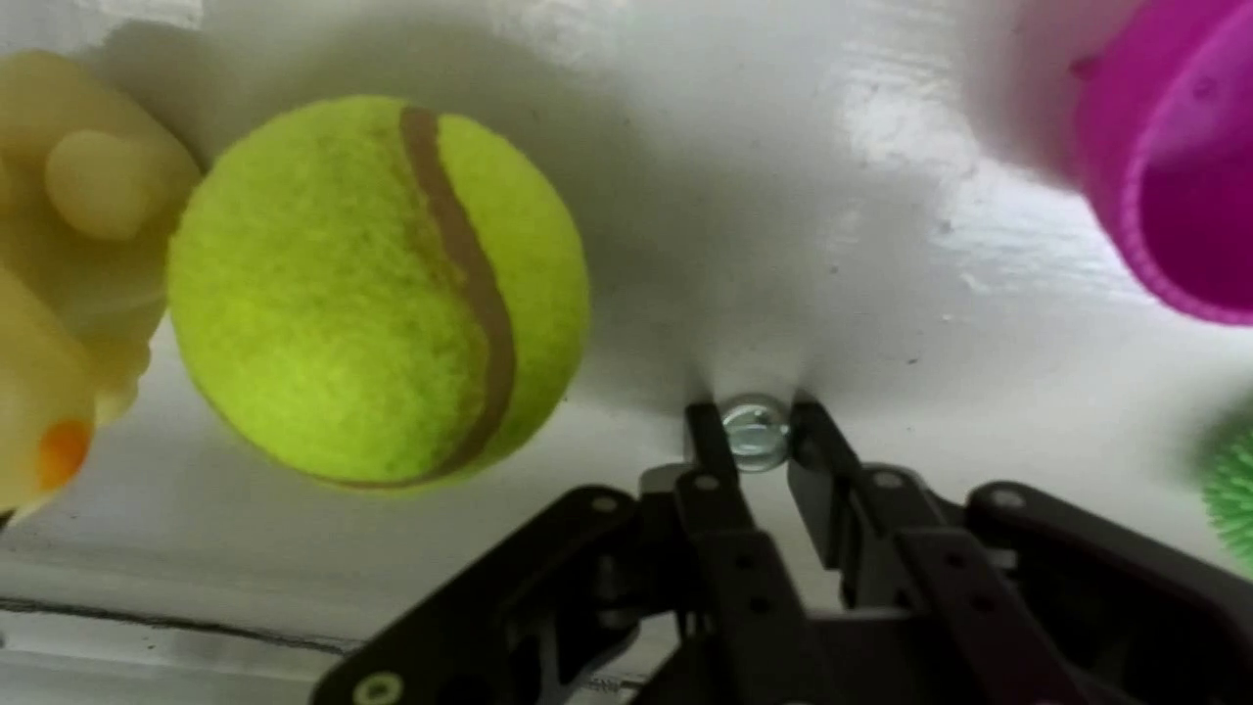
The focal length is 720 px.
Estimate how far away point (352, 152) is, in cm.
9.6
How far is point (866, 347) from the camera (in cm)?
16.1
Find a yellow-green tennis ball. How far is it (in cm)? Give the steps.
Position in the image: (380, 272)
Opposite edges: (174, 325), (582, 257)
Size in the image = √((582 - 174)² + (325 - 257)²) = 414 px
True size ≈ 5.8 cm
Distance = focal length × true size / size in the image = 720 × 5.8 / 414 = 10.1 cm
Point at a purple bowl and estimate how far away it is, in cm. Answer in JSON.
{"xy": [1159, 202], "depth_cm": 12.6}
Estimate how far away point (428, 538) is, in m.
0.203
